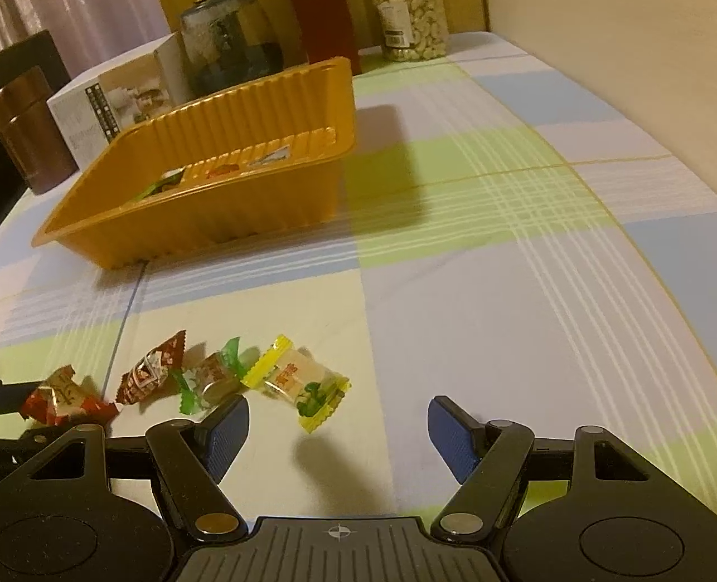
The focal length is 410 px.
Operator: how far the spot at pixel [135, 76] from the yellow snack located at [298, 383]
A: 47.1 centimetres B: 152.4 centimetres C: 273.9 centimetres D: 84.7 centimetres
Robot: A
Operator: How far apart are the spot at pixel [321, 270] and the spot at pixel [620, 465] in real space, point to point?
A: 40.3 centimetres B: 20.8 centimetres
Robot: B
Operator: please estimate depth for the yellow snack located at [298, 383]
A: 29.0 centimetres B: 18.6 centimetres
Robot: B
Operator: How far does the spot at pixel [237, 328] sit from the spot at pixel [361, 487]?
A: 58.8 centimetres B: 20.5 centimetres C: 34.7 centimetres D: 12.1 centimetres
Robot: D
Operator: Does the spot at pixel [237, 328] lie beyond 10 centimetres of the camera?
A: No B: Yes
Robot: B
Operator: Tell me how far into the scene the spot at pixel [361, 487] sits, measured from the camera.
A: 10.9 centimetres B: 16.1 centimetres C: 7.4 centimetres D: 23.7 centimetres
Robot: B
